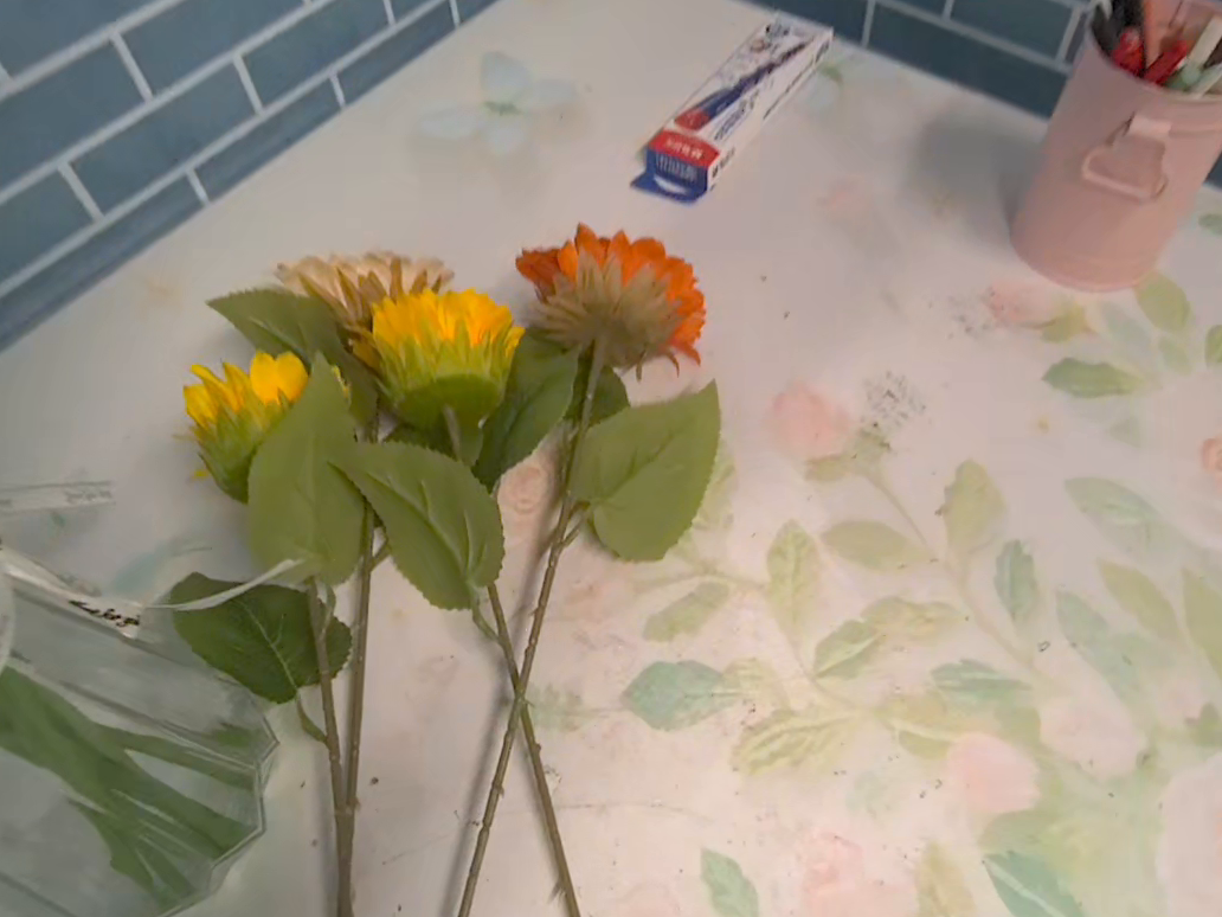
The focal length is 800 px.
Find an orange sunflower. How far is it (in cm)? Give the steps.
Pixel: (623, 301)
Edge pixels: (533, 285), (705, 313)
Size in pixels = √((705 - 533)² + (313 - 285)²) = 174 px
Physical size ≈ 8.6 cm
Distance from the camera = focal length × physical size / size in pixels = 800 × 8.6 / 174 = 39.5 cm
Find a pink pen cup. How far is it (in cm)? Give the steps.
Pixel: (1129, 153)
Edge pixels: (1049, 122), (1204, 177)
Size in pixels = √((1204 - 1049)² + (177 - 122)²) = 164 px
Physical size ≈ 8.7 cm
Distance from the camera = focal length × physical size / size in pixels = 800 × 8.7 / 164 = 42.4 cm
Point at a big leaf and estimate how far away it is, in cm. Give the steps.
Pixel: (647, 454)
Edge pixels: (613, 551), (668, 399)
Size in pixels = √((668 - 613)² + (551 - 399)²) = 162 px
Physical size ≈ 7.7 cm
Distance from the camera = focal length × physical size / size in pixels = 800 × 7.7 / 162 = 38.0 cm
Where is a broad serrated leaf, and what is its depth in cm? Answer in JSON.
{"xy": [252, 636], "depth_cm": 32.3}
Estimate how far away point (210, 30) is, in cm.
49.2
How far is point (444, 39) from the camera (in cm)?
59.5
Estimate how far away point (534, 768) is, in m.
0.335
